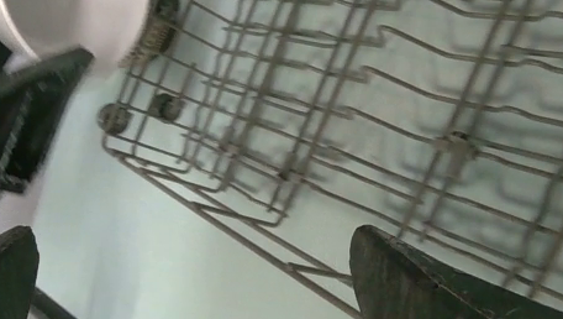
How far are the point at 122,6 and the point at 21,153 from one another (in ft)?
0.35

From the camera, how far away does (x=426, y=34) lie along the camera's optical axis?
397mm

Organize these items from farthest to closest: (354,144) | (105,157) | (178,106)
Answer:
(105,157) > (178,106) > (354,144)

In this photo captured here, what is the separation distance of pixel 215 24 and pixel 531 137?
0.34 m

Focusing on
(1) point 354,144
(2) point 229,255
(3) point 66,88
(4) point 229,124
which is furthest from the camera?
(4) point 229,124

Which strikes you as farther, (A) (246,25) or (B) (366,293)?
(A) (246,25)

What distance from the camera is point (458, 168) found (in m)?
0.36

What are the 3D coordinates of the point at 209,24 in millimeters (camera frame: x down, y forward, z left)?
(-145, 571, 79)

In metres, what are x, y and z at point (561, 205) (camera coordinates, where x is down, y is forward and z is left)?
(0.025, 0.314, -0.149)

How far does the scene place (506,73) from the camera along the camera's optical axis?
0.35 metres

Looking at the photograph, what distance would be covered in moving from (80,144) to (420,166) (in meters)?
0.51

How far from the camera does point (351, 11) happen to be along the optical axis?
17.38 inches

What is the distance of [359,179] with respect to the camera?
0.40m

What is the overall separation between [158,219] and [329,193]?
0.786 feet

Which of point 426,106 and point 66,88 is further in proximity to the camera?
point 426,106

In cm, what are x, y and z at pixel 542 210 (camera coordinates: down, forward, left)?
(2.9, 31.8, -14.2)

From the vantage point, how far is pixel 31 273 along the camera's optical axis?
0.14m

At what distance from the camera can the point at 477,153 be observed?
34.9 centimetres

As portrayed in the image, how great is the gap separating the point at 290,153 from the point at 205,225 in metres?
0.12

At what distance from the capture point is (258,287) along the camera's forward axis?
44.2 centimetres

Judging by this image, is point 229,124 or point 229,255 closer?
point 229,255

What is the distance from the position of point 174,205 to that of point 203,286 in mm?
96

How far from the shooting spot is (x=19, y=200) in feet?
2.56
